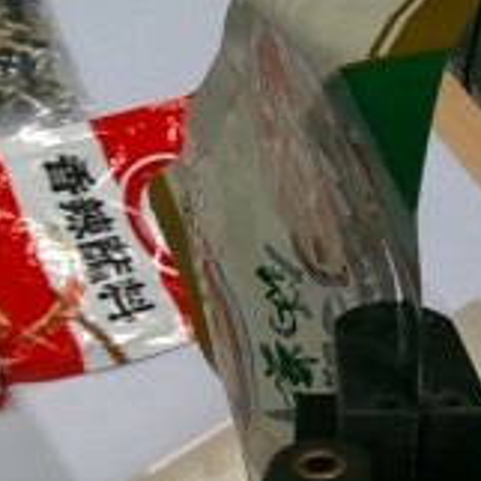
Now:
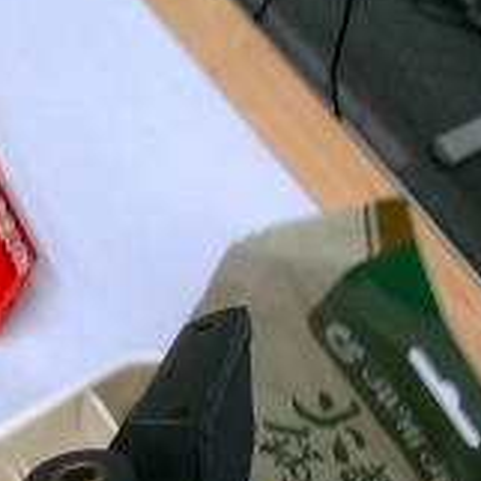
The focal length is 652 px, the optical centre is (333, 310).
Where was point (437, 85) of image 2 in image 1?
out of view
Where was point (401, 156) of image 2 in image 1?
out of view
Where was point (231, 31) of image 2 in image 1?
hidden
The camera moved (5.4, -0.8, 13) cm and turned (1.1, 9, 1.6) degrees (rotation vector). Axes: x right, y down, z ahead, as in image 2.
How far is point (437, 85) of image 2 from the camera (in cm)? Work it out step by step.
Same point in image 1: out of view, so can't triangulate
Estimated depth ≈ 154.1 cm
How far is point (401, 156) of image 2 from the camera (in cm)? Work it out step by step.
Same point in image 1: out of view, so can't triangulate
Estimated depth ≈ 138.7 cm
